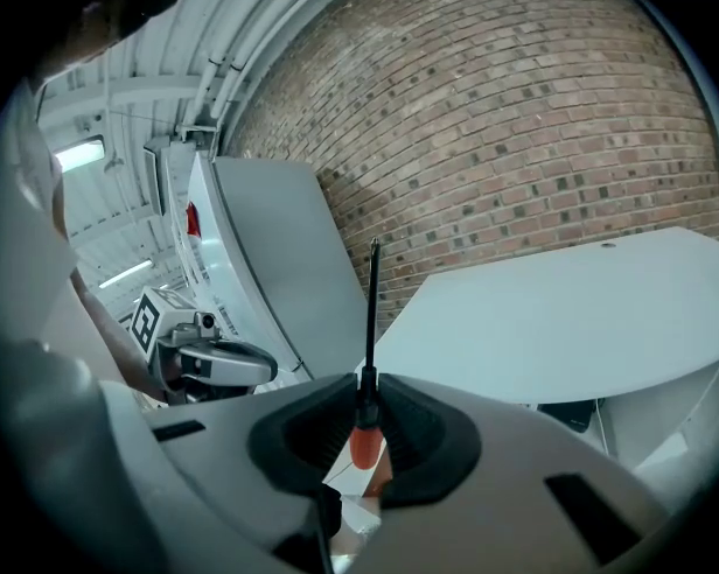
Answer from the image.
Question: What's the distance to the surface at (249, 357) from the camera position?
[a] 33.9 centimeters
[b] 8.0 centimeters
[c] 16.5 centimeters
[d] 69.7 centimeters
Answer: [c] 16.5 centimeters

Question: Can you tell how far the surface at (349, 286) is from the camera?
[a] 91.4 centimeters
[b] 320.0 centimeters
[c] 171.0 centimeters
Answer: [a] 91.4 centimeters

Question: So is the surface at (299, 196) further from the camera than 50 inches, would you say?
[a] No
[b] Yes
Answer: [a] No

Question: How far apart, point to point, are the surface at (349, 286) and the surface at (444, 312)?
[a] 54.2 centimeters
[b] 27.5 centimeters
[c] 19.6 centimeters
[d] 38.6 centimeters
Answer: [a] 54.2 centimeters

